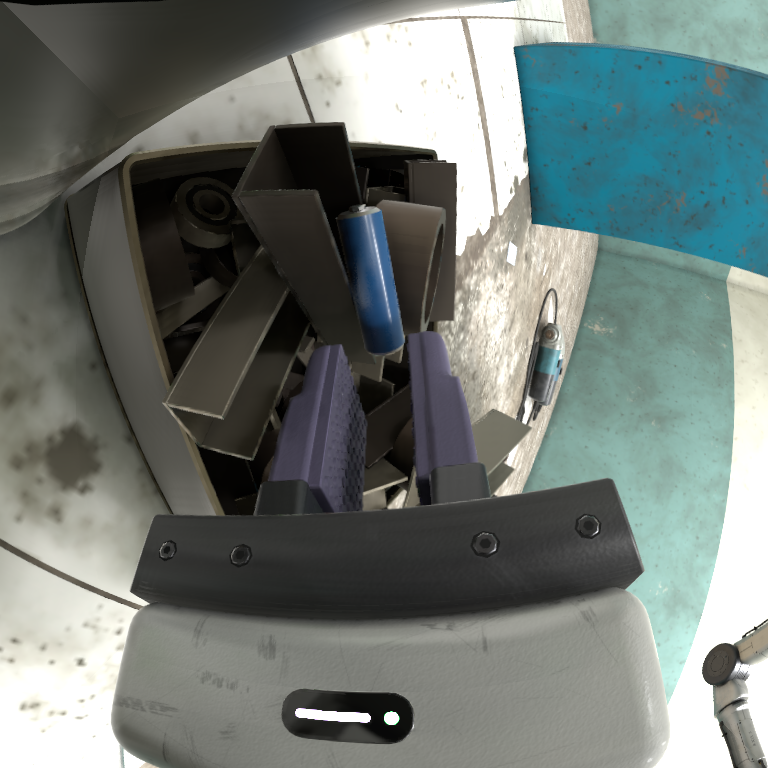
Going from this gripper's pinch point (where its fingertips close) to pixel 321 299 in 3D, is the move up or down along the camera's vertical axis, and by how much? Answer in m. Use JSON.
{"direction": "up", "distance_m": 0.029}

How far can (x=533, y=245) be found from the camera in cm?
76.3

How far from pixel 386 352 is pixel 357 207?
0.049 m

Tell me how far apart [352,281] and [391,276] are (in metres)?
0.012

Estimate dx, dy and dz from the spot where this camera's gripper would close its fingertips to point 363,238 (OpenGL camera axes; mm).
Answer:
(-6, 43, 21)

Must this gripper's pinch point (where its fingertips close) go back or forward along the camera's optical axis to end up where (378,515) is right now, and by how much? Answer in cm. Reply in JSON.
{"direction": "back", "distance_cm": 6.5}

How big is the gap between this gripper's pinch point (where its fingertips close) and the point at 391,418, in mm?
106

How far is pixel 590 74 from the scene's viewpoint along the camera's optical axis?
1.397 ft

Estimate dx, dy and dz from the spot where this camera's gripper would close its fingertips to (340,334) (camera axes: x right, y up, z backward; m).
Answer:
(-0.018, 0.020, -0.030)

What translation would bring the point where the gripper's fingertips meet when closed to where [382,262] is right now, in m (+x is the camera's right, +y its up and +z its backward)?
(-0.001, 0.037, 0.015)

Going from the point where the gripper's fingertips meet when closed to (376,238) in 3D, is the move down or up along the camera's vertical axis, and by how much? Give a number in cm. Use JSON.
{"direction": "up", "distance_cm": 4.3}

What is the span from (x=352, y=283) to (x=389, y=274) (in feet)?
0.040

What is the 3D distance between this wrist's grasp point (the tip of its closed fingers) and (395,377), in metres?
0.162

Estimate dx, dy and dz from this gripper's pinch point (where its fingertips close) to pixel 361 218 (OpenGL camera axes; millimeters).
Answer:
(-7, 48, 24)

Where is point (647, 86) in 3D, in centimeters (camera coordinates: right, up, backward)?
(40.9, 46.2, -38.6)

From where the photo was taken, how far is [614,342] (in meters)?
1.950

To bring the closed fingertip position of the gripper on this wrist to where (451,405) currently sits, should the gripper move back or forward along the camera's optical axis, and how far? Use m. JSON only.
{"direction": "back", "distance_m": 0.040}

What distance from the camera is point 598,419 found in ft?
5.682

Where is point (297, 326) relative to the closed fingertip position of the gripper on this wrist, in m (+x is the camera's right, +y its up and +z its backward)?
(-0.035, 0.023, -0.021)

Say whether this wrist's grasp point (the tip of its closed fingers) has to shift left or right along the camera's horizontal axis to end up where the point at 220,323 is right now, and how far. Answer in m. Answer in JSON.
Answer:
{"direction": "left", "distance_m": 0.053}
